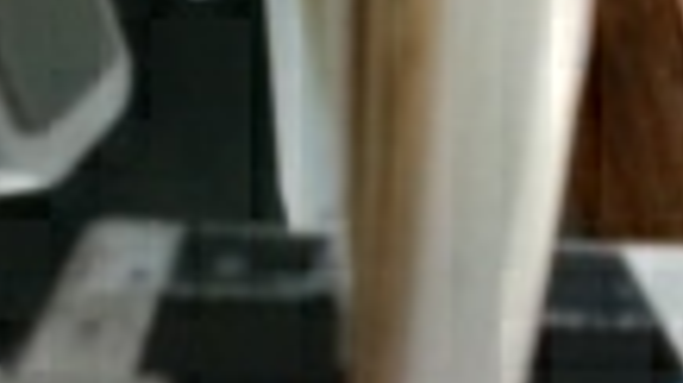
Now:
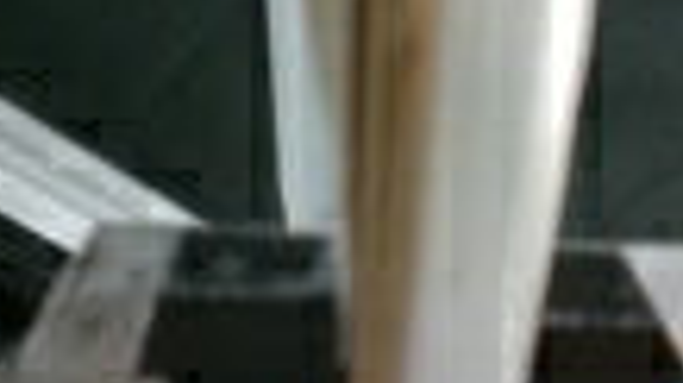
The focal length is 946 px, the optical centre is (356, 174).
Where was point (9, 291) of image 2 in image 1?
out of view
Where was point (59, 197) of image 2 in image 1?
out of view
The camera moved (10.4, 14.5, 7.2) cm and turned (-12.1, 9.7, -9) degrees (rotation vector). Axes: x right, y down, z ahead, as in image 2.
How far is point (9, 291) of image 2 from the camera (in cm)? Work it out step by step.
In image 1: out of view, so can't triangulate
Depth by eye ≈ 77.8 cm
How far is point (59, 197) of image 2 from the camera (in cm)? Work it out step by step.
In image 1: out of view, so can't triangulate
Depth by eye ≈ 51.1 cm
